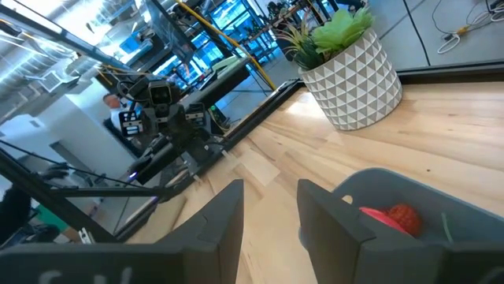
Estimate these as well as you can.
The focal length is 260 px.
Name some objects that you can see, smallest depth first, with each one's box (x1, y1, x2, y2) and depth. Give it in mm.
1. red textured ball: [388, 204, 422, 237], 225 mm
2. gray plastic bin: [333, 168, 504, 242], 247 mm
3. green succulent plant: [311, 8, 373, 58], 351 mm
4. white geometric plant pot: [299, 28, 402, 130], 376 mm
5. green succulent plant: [276, 13, 324, 70], 398 mm

